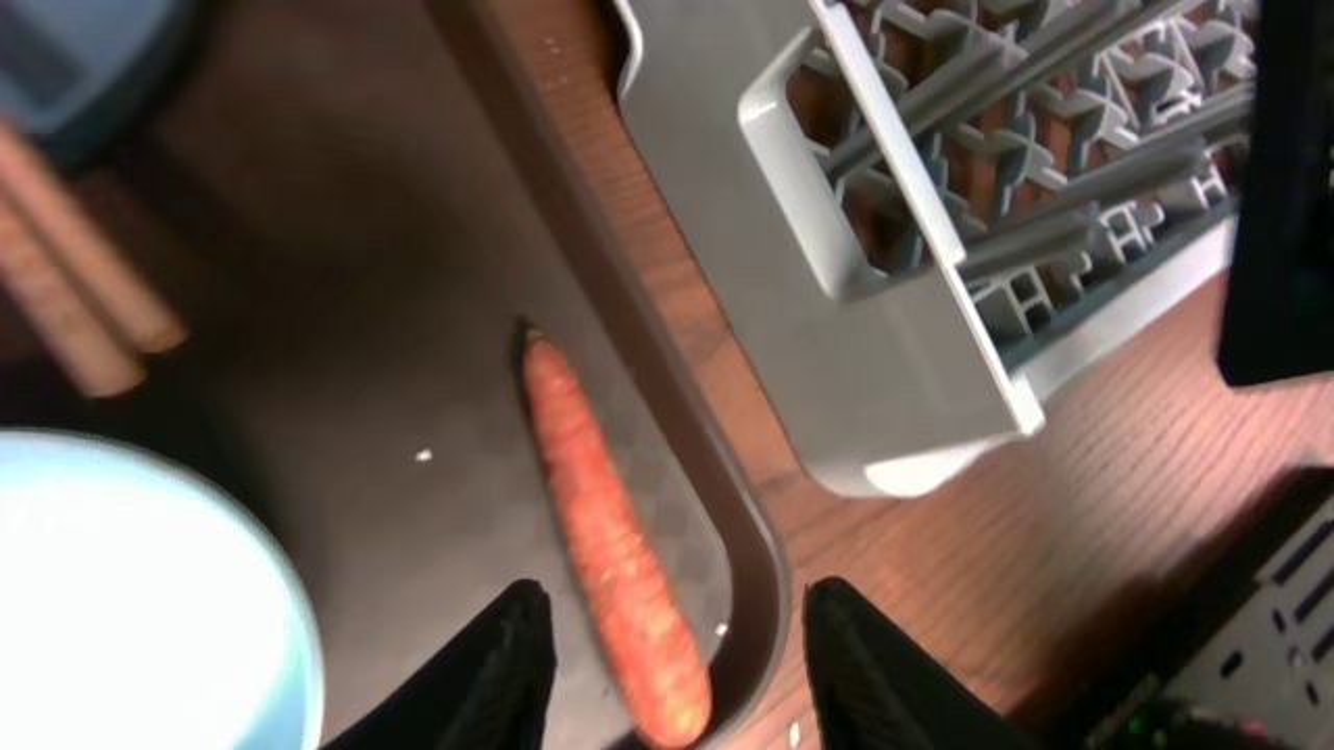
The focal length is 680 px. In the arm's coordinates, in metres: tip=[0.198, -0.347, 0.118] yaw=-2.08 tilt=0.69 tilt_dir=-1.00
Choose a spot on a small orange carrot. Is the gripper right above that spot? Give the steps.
Small orange carrot: pixel (609, 546)
Where the gripper would land: (523, 536)
Offset right in the picture ≈ 0.022 m
Offset up in the picture ≈ -0.002 m
Picture right, in the arm's axes = (cos(yaw), sin(yaw)) = (cos(-2.08), sin(-2.08)) = (-0.487, -0.873)
Picture up, in the arm's axes = (-sin(yaw), cos(yaw)) = (0.873, -0.487)
Move = offset right × picture right + offset up × picture up = 0.022 × (-0.487, -0.873) + (-0.002) × (0.873, -0.487) = (-0.012, -0.018) m
New position = tip + move = (0.198, -0.347) + (-0.012, -0.018) = (0.186, -0.365) m
Distance to move = √((-0.012)² + (-0.018)²) = 0.022 m
Lined up (within 0.02 m)? 0.022 ≥ 0.02, so no
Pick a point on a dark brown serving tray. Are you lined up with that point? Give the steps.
Dark brown serving tray: pixel (720, 501)
Where the gripper would land: (523, 536)
Offset right in the picture ≈ 0.064 m
Offset up in the picture ≈ 0.011 m
Picture right, in the arm's axes = (cos(yaw), sin(yaw)) = (cos(-2.08), sin(-2.08)) = (-0.487, -0.873)
Picture up, in the arm's axes = (-sin(yaw), cos(yaw)) = (0.873, -0.487)
Move = offset right × picture right + offset up × picture up = 0.064 × (-0.487, -0.873) + 0.011 × (0.873, -0.487) = (-0.022, -0.061) m
New position = tip + move = (0.198, -0.347) + (-0.022, -0.061) = (0.176, -0.408) m
Distance to move = √((-0.022)² + (-0.061)²) = 0.065 m
Lined up (within 0.02 m)? 0.065 ≥ 0.02, so no
